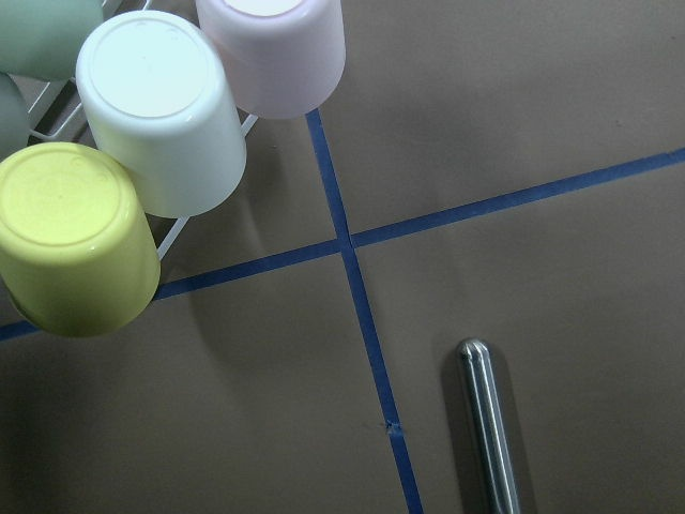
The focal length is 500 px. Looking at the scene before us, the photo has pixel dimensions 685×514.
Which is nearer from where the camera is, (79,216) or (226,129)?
(79,216)

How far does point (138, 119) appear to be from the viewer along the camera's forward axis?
19.5 centimetres

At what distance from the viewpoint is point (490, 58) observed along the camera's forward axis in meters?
0.346

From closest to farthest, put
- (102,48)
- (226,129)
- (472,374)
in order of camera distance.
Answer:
(102,48), (226,129), (472,374)

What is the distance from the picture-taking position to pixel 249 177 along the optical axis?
34.8 centimetres

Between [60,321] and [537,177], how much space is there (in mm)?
303

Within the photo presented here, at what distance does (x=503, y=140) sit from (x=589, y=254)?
0.099 metres

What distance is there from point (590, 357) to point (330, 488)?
0.203 metres

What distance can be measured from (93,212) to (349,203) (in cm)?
18.0

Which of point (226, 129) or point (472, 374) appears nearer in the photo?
point (226, 129)

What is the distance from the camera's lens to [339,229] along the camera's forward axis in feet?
1.138

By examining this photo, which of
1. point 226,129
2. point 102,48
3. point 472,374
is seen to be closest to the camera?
point 102,48

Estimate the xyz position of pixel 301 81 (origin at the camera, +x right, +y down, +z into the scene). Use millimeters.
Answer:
(-20, -86, 240)

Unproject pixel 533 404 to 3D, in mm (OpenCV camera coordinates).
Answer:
(132, 100, 346)

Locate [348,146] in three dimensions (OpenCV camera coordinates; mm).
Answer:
(4, -79, 347)

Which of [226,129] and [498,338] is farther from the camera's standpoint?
[498,338]

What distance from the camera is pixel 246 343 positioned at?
0.348m

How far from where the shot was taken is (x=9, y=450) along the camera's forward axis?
0.350 m

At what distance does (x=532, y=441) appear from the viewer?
0.346m

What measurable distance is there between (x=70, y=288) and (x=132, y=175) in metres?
0.055

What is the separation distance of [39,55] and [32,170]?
91 millimetres

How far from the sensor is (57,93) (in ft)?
1.138

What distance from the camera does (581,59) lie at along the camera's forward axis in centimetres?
34.5
